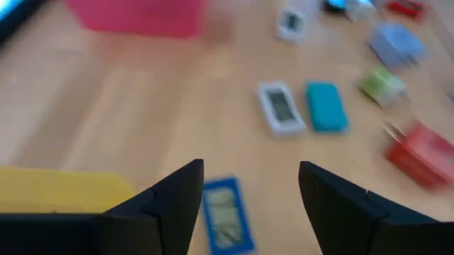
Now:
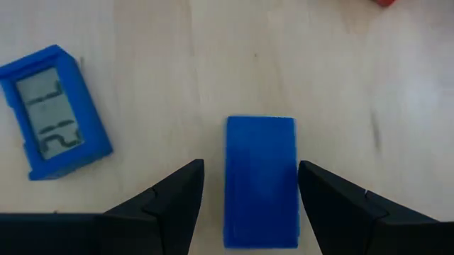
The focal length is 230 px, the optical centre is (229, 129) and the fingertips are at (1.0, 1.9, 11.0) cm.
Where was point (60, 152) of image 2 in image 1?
[228, 245]
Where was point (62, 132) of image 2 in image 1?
[229, 230]
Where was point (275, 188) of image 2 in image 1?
out of view
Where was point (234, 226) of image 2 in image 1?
out of view
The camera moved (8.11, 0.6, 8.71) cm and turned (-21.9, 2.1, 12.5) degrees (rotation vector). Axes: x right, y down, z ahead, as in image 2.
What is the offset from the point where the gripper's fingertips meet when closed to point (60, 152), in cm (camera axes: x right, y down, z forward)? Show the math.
Same point in image 1: (228, 245)
Lens distortion: small
With the camera's turn undone = (228, 245) rotated by (21.9, -2.1, -12.5) degrees = (234, 148)
Shift in x = 234 - 60 = 174 px
Pixels from centre = 234 - 229 = 5 px
Depth = (focal length * move right - pixels from centre * move ahead) / shift = (230 * 8.11 - 5 * 8.71) / 174 = (1865.3 - 43.55) / 174 = 1821.75 / 174 = 10.5 cm
Right of the camera = (x - centre x) * depth / focal length = (60 - 229) * 10.5 / 230 = -7.7 cm
Down from the camera = (y - centre y) * depth / focal length = (152 - 129) * 10.5 / 230 = 1.1 cm
Offset = (right, down, depth) - fingertips = (-7.7, 1.1, 10.5) - (1.0, 1.9, 11.0) = (-8.7, -0.8, -0.5) cm
Between the fingers? no
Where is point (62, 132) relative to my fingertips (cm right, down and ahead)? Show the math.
Same point in image 1: (229, 230)
Lens distortion: small
With the camera's turn undone = (229, 230) rotated by (21.9, -2.1, -12.5) degrees = (232, 136)
Shift in x = 232 - 62 = 170 px
Pixels from centre = 232 - 229 = 3 px
Depth = (focal length * move right - pixels from centre * move ahead) / shift = (230 * 8.11 - 3 * 8.71) / 170 = (1865.3 - 26.13) / 170 = 1839.17 / 170 = 10.8 cm
Right of the camera = (x - centre x) * depth / focal length = (62 - 229) * 10.8 / 230 = -7.8 cm
Down from the camera = (y - centre y) * depth / focal length = (132 - 129) * 10.8 / 230 = 0.1 cm
Offset = (right, down, depth) - fingertips = (-7.8, 0.1, 10.8) - (1.0, 1.9, 11.0) = (-8.8, -1.8, -0.2) cm
Between the fingers? no
